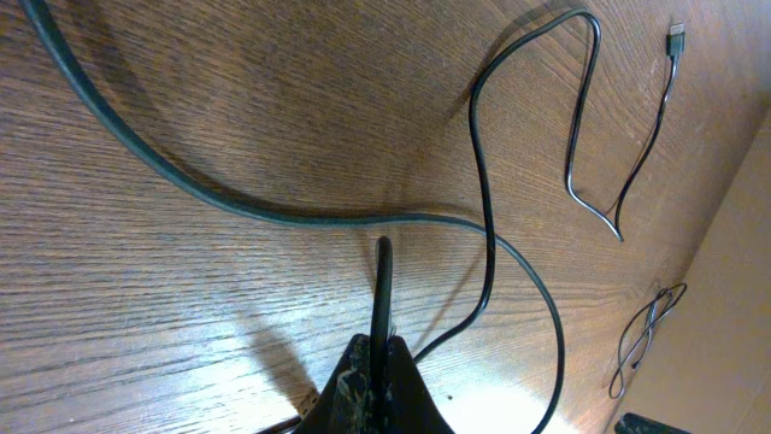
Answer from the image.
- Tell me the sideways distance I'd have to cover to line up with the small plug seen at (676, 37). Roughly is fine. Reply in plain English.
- The sideways correction needed to align the end effector with the small plug seen at (676, 37) is 23 centimetres right.
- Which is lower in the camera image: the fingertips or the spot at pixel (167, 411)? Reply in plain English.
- The spot at pixel (167, 411) is lower in the camera image.
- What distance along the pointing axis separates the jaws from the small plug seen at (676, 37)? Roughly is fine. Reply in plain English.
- The approach depth from the fingertips to the small plug seen at (676, 37) is about 27 centimetres.
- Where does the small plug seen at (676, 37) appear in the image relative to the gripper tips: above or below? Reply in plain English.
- In the image, the small plug seen at (676, 37) is above the gripper tips.
